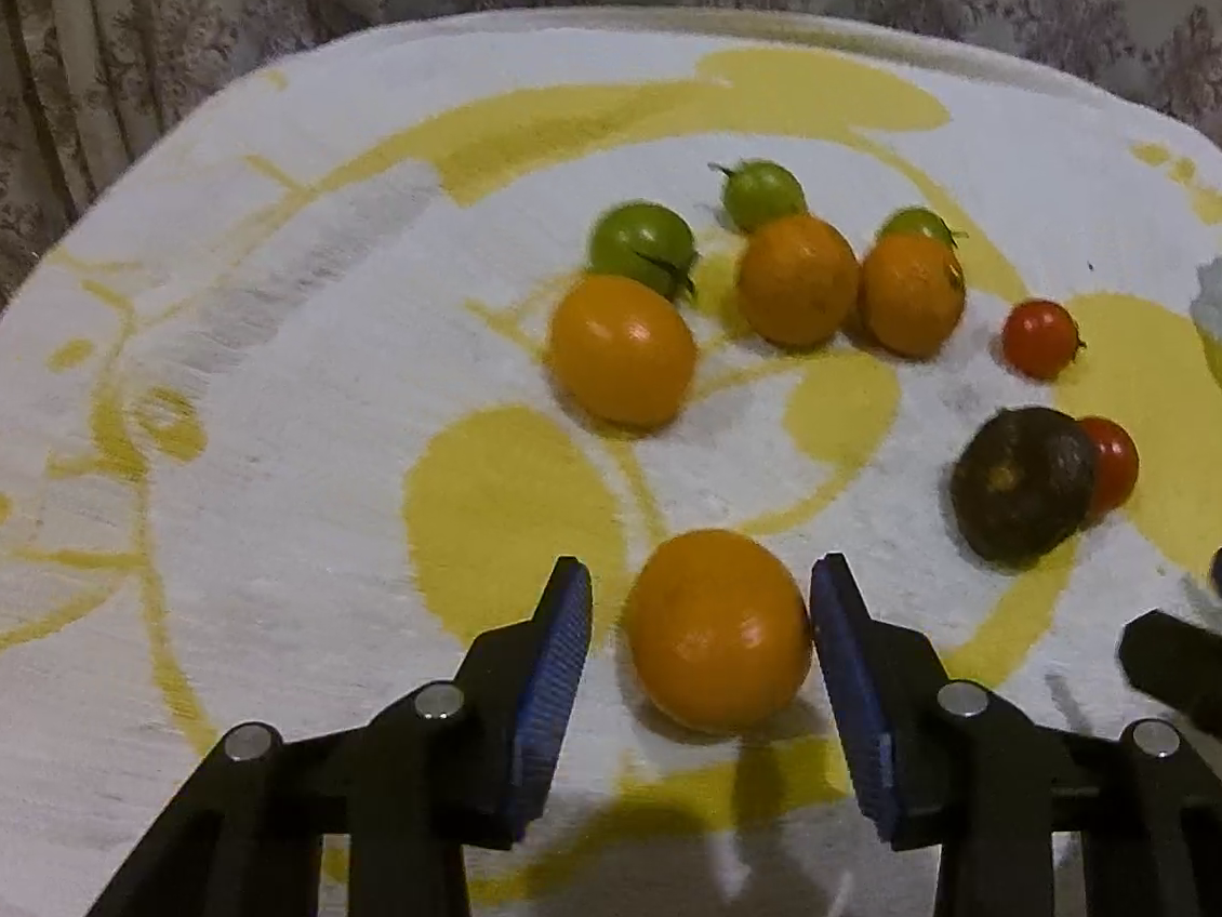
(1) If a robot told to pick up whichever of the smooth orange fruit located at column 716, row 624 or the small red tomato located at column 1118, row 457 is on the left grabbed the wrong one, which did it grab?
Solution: The small red tomato.
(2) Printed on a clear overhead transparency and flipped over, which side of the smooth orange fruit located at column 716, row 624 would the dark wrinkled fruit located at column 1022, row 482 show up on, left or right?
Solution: Left.
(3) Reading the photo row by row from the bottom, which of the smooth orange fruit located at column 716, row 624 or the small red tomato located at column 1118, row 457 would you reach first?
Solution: The smooth orange fruit.
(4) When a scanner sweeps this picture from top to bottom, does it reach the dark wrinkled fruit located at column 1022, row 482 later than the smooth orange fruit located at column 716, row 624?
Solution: No.
